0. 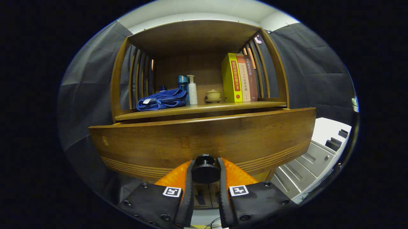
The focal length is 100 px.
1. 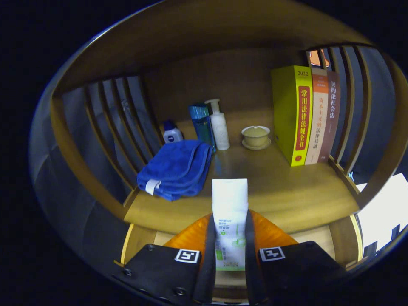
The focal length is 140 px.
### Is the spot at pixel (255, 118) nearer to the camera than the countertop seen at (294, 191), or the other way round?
the countertop seen at (294, 191)

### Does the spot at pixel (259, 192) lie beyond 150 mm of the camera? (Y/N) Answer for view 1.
Y

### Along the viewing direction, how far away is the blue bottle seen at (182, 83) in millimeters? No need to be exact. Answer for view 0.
518 mm

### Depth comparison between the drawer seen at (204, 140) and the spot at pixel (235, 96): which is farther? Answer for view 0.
the spot at pixel (235, 96)

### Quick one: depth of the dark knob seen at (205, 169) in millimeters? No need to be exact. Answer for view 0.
107 mm

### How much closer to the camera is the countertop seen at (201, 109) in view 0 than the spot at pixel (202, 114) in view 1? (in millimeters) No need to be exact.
114 mm

